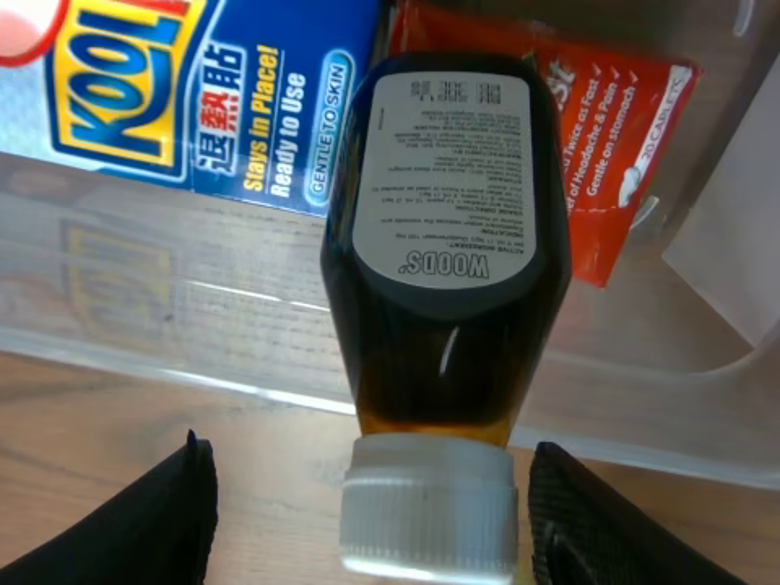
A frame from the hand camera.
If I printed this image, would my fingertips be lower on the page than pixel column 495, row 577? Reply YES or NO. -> NO
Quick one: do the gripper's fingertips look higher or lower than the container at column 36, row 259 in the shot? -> lower
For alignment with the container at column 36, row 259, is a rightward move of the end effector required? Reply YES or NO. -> NO
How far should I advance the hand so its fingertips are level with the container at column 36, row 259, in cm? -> 10.8 centimeters
